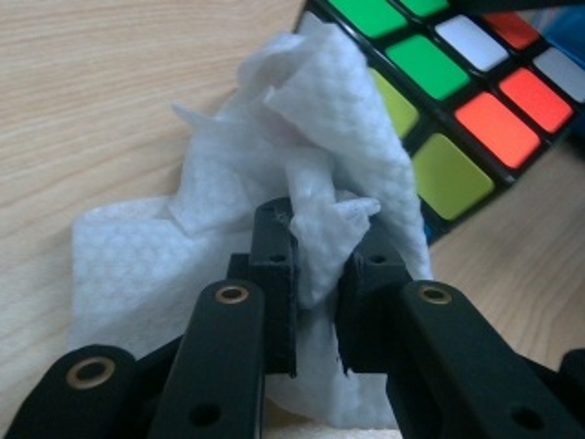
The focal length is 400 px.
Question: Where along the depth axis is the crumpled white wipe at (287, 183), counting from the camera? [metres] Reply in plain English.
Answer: The crumpled white wipe at (287, 183) sits about 0.089 m away.

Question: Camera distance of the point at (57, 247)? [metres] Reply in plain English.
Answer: I'd say 0.095 m.

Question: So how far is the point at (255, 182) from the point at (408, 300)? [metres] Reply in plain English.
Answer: Straight line: 0.049 m.

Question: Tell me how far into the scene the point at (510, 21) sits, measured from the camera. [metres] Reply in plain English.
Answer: That's 0.099 m.

